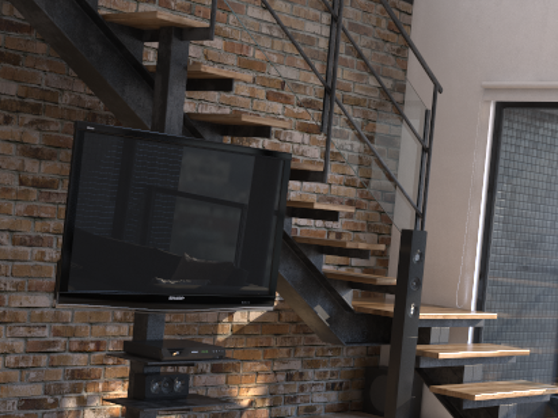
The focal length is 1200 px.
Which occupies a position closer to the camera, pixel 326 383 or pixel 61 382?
pixel 61 382

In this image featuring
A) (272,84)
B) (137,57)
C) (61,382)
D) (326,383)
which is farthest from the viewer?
(326,383)

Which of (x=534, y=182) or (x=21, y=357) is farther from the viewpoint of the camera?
(x=534, y=182)

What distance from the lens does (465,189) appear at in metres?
7.44

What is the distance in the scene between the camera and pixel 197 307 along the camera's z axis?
5.50m

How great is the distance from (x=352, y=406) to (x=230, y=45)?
2.45 m

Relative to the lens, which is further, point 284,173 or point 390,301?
point 390,301

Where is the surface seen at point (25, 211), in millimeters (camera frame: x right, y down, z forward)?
(-1198, 15, 5967)

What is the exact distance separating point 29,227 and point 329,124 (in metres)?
1.52

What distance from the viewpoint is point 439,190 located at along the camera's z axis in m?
7.59

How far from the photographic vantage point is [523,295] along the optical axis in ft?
23.5

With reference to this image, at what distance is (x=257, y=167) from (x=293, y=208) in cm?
80

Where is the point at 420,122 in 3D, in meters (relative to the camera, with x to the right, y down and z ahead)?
(0.76, -0.46, 6.47)

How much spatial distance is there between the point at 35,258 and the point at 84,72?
0.99 m

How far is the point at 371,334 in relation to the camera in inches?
278

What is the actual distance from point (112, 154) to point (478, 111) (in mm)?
3015

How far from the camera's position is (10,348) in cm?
595

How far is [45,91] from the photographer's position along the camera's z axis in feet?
19.7

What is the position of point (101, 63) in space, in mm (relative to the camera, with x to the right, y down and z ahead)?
(-794, -658, 5653)

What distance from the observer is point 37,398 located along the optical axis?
6.07 metres

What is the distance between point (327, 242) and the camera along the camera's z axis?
249 inches

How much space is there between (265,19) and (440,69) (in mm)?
2280

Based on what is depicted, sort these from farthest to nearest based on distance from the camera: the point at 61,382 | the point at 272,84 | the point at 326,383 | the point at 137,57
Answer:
the point at 326,383 → the point at 272,84 → the point at 61,382 → the point at 137,57
